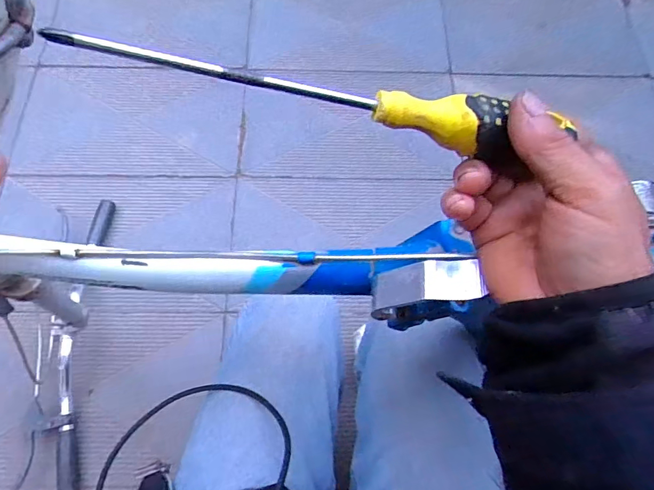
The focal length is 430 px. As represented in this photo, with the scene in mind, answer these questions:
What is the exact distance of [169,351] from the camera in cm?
81.4

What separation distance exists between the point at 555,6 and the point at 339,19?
531mm

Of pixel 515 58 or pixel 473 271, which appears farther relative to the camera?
pixel 515 58

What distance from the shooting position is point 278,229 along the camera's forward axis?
2.920ft

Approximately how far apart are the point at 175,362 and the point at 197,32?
2.579ft

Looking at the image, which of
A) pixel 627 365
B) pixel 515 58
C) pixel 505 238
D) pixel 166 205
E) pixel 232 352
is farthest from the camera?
pixel 515 58

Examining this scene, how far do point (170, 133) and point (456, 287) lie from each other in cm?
87.2

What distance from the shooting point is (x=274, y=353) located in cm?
46.4

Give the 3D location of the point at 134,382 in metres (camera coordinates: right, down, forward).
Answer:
(-0.359, 0.256, 0.793)

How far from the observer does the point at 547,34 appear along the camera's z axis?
1039 mm

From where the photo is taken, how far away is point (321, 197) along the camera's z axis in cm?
91.2

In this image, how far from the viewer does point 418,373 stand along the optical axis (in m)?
0.430

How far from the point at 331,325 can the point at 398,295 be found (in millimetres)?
263

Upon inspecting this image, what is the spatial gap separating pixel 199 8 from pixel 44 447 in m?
1.010

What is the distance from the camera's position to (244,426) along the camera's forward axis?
413 millimetres

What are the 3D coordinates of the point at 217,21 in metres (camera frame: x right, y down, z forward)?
(-0.270, -0.554, 1.053)

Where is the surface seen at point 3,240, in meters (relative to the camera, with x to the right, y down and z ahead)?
(-0.270, -0.004, 0.354)

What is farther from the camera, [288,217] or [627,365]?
[288,217]

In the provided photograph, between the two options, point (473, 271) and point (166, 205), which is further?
point (166, 205)

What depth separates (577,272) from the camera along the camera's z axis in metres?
0.178

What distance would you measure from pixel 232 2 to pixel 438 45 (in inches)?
20.62

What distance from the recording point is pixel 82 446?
740 millimetres

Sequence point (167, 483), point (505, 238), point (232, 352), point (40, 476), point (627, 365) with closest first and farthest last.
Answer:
point (627, 365), point (505, 238), point (167, 483), point (232, 352), point (40, 476)
